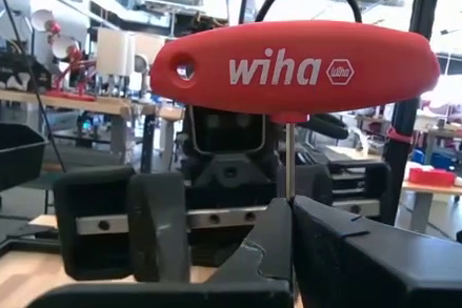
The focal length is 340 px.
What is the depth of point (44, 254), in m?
0.654
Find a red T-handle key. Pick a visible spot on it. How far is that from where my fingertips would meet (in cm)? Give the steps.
Where the fingertips would meet: at (297, 214), depth ≈ 11.0 cm
Red T-handle key: at (295, 62), depth ≈ 9.3 cm
Ahead = object depth − fingertip depth = 9.3 − 11.0 = -1.7 cm
Right of the fingertips ≈ -0.2 cm
Down from the fingertips ≈ -4.4 cm
Total distance = √(ahead² + right² + down²) = √((-1.7)² + (-0.2)² + (-4.4)²) = 4.7 cm
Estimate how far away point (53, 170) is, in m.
2.231
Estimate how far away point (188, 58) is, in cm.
9.5
